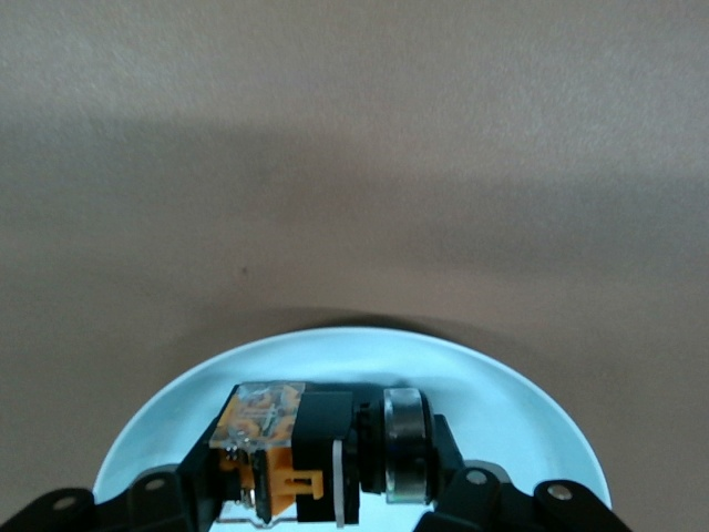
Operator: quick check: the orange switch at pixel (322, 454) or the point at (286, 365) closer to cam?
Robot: Pretty sure it's the orange switch at pixel (322, 454).
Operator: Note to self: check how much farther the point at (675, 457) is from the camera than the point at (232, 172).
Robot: by 30 millimetres
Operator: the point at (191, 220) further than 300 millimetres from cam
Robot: no
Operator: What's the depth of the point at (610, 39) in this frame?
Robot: 123 millimetres, roughly.
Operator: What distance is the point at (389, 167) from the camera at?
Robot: About 133 millimetres.
